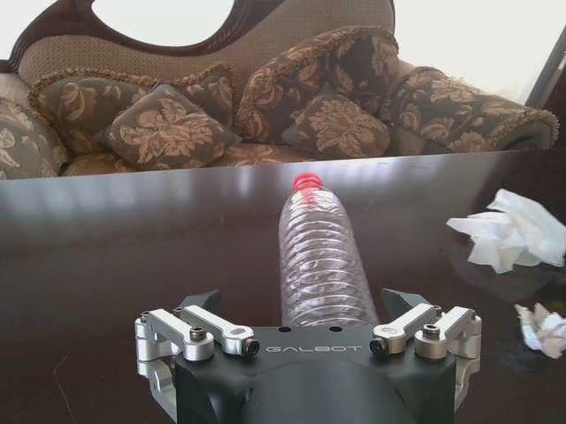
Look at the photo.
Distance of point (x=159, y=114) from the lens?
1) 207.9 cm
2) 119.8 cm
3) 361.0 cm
2)
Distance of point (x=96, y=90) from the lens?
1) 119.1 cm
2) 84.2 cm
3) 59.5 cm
1)
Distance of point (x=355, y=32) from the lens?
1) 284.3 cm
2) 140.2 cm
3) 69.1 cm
2)
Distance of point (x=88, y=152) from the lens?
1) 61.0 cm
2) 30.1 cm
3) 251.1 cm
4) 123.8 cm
4)
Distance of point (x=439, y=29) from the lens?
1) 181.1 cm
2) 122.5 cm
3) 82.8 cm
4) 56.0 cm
1)
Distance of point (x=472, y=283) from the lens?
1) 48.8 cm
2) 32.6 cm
2)
